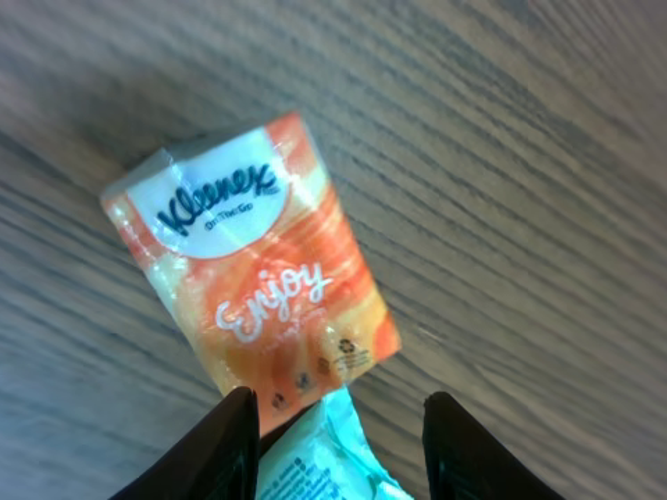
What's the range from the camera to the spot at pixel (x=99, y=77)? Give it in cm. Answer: Looks like 12 cm.
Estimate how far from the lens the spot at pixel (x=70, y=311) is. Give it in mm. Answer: I'd estimate 125 mm.
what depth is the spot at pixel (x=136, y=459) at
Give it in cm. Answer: Approximately 14 cm.
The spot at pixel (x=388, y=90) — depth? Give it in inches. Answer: 6 in.
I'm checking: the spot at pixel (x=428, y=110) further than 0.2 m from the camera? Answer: no
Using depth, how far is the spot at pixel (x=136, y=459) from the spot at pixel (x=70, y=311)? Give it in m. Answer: Somewhere around 0.05 m.
